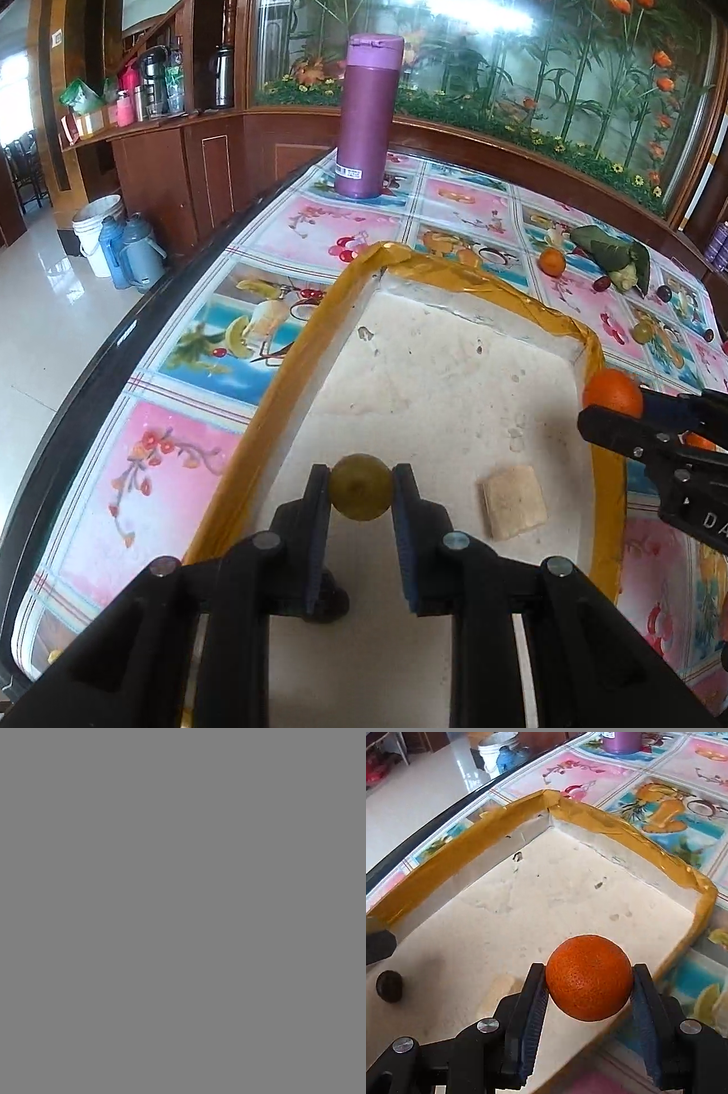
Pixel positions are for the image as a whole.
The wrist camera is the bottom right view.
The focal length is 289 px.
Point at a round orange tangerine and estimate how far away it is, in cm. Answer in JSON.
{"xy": [590, 976], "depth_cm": 9.7}
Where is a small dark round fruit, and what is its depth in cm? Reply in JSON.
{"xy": [389, 986], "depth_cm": 17.9}
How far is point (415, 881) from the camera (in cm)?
21.3
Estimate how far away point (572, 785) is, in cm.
35.1
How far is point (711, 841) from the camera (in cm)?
25.6
